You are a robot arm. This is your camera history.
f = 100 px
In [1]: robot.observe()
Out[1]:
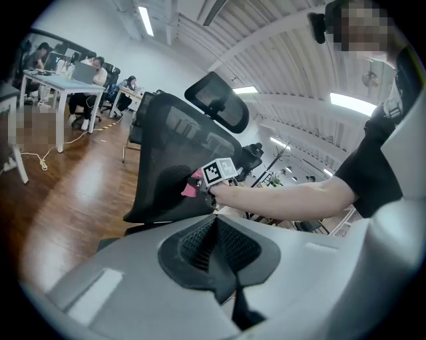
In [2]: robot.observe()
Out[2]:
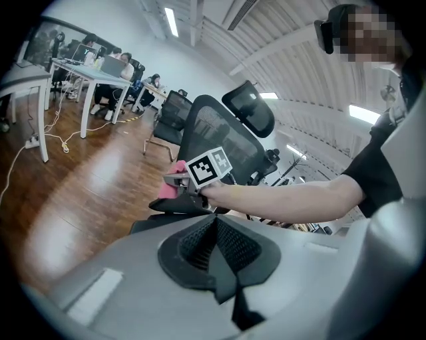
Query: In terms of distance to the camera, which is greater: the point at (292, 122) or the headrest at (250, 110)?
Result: The point at (292, 122).
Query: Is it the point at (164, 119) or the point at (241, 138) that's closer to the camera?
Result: The point at (241, 138).
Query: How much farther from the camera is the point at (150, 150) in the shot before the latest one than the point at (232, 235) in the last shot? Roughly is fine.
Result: 214 millimeters.
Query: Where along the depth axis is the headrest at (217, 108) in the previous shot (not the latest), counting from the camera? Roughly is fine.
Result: 399 millimeters.
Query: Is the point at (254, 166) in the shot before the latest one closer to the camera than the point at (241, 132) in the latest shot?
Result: No.
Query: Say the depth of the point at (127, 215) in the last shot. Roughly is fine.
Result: 642 millimeters.
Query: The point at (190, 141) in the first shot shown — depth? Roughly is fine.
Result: 376 millimeters.
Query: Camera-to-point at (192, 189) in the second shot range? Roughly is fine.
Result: 230 millimeters.
